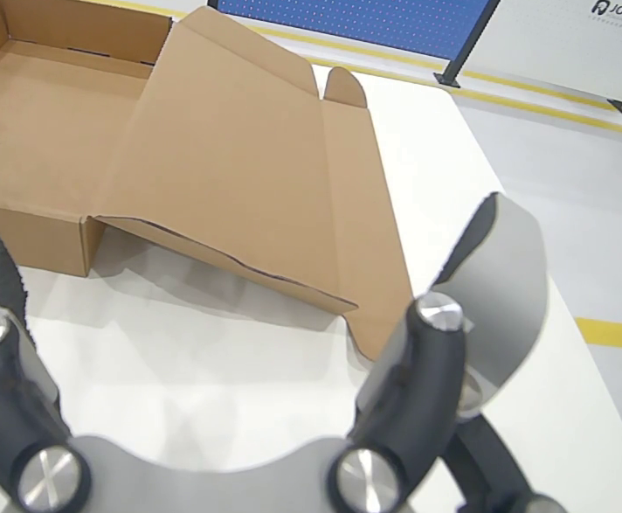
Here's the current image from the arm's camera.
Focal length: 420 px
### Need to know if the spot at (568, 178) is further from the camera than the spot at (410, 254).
yes

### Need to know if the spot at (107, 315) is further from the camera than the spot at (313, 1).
no

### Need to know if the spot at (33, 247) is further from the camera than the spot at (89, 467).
yes

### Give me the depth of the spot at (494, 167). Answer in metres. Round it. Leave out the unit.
2.03

